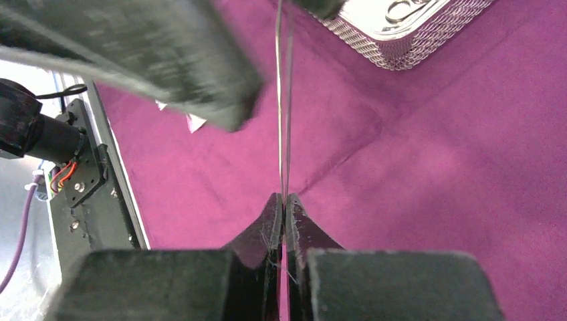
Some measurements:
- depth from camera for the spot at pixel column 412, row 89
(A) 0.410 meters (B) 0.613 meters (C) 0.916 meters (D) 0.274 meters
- (D) 0.274 meters
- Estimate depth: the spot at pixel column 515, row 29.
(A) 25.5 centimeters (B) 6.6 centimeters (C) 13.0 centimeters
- (A) 25.5 centimeters
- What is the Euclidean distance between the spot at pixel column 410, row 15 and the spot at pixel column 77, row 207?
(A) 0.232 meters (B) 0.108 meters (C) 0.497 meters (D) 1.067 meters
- (C) 0.497 meters
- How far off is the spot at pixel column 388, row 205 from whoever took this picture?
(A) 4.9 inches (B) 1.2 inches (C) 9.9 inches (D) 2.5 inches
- (C) 9.9 inches
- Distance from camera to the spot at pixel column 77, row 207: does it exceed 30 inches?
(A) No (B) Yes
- (A) No
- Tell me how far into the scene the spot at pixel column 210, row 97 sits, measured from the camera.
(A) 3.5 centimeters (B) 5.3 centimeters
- (B) 5.3 centimeters
